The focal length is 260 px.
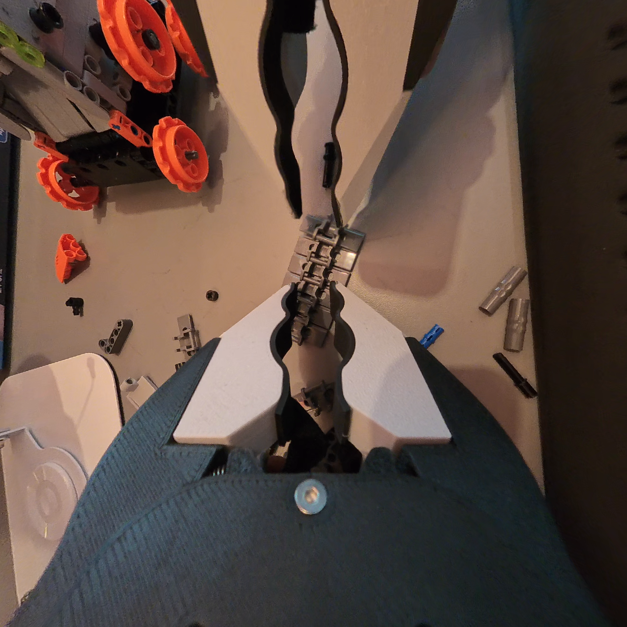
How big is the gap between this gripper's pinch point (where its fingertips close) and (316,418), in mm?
79

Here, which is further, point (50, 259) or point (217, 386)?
point (50, 259)

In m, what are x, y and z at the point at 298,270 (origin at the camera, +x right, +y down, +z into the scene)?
(-0.009, -0.026, 0.162)

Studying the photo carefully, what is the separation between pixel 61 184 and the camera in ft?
0.65

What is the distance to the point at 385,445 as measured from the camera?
63 millimetres

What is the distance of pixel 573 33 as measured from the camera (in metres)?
0.11

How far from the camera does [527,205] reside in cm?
12.4

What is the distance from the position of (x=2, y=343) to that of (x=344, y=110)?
0.37m

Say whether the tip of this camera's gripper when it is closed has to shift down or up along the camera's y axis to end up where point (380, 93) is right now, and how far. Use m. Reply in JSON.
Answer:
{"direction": "up", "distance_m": 0.055}

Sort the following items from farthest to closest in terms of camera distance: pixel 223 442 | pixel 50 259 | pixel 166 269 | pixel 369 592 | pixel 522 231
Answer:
pixel 50 259 > pixel 166 269 > pixel 522 231 > pixel 223 442 > pixel 369 592

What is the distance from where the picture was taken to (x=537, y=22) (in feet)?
0.38

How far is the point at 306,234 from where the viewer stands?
0.16 meters

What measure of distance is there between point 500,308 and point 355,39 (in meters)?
0.12

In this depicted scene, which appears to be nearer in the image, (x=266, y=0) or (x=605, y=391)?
(x=266, y=0)

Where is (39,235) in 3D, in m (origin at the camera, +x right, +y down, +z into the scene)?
(-0.260, -0.074, 0.250)

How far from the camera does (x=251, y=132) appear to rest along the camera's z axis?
10.8cm

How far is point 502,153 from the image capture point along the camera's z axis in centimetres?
13.1

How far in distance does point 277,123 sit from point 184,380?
99 millimetres

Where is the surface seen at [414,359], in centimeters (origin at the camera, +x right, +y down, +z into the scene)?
(3.3, 1.5, 8.5)

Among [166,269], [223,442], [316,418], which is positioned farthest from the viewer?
[166,269]

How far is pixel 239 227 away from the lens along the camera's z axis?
0.590 feet

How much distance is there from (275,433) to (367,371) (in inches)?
1.27

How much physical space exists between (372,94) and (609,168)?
99 millimetres

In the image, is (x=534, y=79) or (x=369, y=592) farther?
(x=534, y=79)

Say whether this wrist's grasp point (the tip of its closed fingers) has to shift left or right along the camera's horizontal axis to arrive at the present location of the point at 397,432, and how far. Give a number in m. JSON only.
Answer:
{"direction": "right", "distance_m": 0.020}

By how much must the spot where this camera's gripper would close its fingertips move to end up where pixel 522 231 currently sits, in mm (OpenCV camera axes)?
(102, -24, -24)
